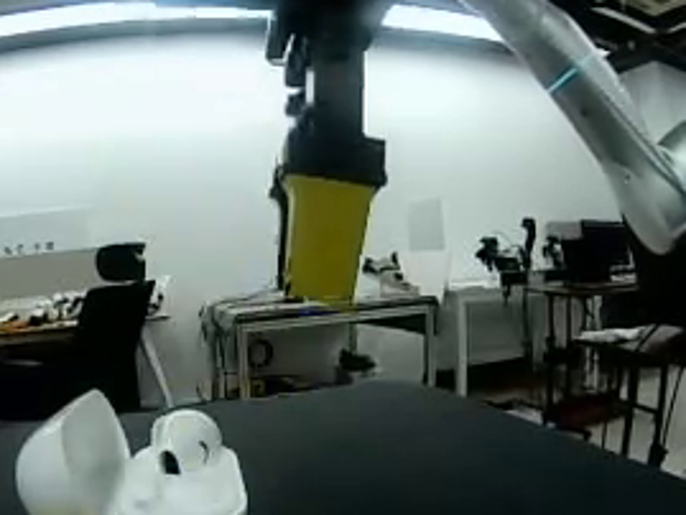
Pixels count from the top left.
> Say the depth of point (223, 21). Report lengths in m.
3.20 metres.
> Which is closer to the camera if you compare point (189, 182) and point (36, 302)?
Point (36, 302).
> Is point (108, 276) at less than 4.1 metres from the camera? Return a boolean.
True
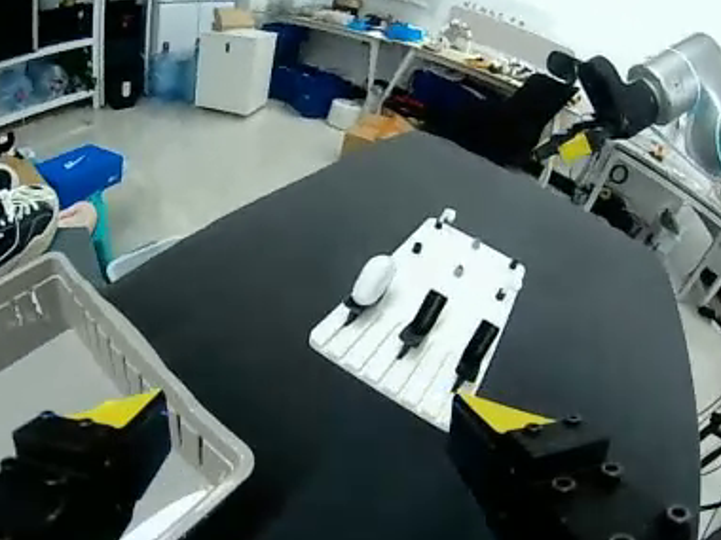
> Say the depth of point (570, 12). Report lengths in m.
2.24 metres.
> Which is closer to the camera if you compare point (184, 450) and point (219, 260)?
Point (184, 450).
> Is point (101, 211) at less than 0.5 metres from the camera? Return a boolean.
False
